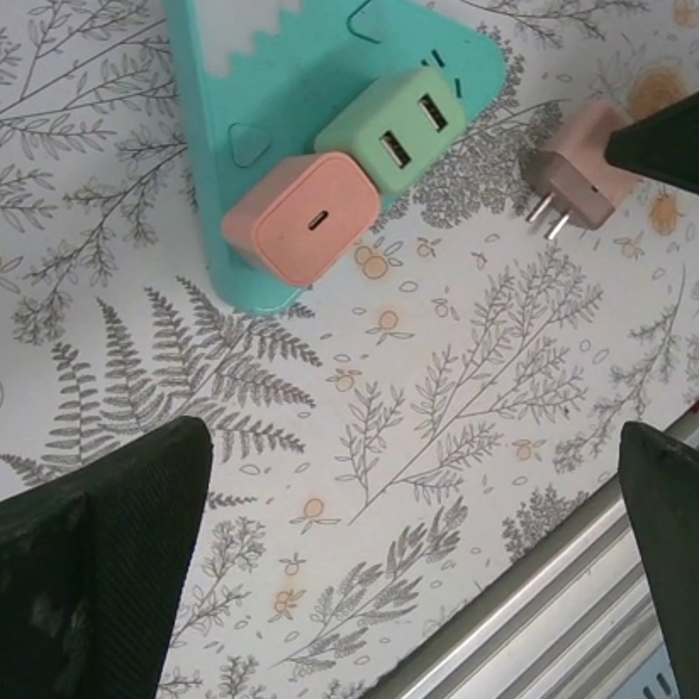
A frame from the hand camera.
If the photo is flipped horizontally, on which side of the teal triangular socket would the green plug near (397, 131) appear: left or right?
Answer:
left
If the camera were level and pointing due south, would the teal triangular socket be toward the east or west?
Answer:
east
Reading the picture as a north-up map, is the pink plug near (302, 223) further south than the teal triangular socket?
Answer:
yes
